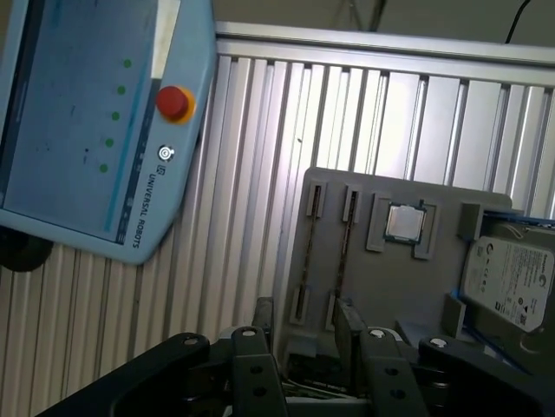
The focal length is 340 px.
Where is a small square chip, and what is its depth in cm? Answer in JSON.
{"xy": [403, 223], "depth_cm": 33.4}
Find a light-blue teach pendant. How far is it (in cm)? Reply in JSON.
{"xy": [78, 113], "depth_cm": 35.6}
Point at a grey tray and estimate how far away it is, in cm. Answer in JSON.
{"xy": [408, 287], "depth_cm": 34.6}
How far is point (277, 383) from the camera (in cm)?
8.2
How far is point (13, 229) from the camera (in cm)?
38.4
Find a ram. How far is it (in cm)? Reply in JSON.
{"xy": [308, 257], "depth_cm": 35.2}
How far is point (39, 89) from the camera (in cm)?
35.9
